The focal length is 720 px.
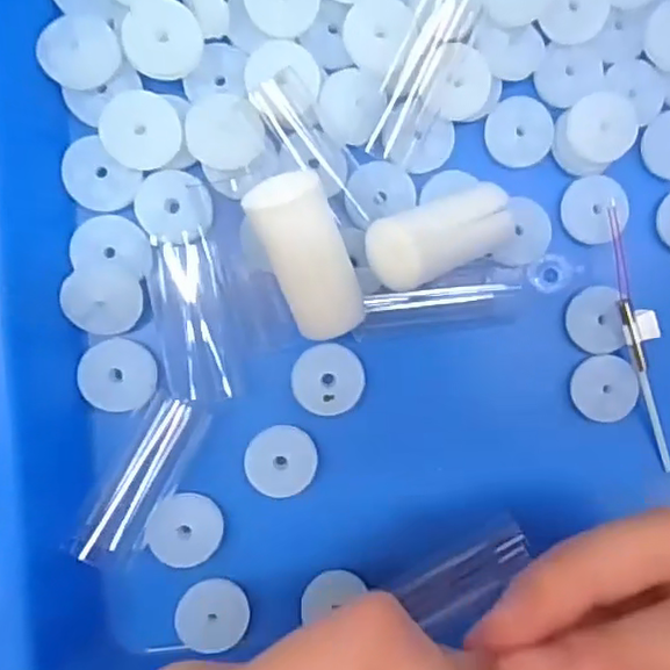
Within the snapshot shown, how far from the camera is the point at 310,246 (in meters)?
0.18

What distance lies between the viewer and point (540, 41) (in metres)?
0.21

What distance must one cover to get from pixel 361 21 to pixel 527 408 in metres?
0.13

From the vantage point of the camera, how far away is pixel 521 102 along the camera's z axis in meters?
0.21

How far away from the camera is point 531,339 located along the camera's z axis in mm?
224

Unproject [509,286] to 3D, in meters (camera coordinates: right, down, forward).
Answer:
(0.056, -0.016, 0.223)

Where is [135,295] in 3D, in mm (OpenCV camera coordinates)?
(-56, -12, 215)

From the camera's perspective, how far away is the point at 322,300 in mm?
187

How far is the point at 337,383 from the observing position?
0.714 ft

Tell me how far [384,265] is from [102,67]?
0.10 metres

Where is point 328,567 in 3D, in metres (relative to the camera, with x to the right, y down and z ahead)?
(-0.001, 0.072, 0.224)

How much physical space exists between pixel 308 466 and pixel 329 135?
0.325 ft

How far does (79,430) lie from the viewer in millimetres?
220

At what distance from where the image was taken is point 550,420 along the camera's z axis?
22.3 centimetres

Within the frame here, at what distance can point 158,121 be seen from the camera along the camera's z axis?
206 mm

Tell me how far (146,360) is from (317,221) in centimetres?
7.2

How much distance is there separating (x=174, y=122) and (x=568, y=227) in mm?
121

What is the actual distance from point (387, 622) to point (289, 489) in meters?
0.10
